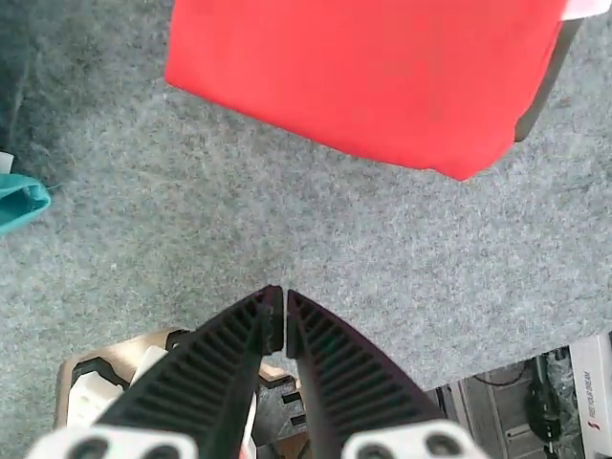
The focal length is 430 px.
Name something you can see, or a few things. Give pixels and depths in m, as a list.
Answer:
- red shirt (363, 66): 0.171 m

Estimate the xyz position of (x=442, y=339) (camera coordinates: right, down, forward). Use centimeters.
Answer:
(7.8, 6.8, 26.6)

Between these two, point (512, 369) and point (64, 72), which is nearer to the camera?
point (64, 72)

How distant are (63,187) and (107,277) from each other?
51mm

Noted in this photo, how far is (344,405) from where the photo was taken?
87mm

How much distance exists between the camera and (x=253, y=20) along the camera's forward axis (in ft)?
0.55

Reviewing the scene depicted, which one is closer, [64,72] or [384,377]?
[384,377]

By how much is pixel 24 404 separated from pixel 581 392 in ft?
3.96

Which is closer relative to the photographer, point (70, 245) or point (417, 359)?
point (70, 245)

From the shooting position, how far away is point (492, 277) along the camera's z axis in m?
0.26

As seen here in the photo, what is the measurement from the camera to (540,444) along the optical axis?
1.25m

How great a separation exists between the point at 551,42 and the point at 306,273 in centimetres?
15.7

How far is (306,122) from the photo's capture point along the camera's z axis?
182 mm

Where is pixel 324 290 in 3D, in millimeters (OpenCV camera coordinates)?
(5, 35, 248)

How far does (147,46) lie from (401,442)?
0.665ft

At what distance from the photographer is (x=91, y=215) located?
22.3 centimetres

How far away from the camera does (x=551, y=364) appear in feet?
3.58

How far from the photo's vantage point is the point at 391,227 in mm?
242
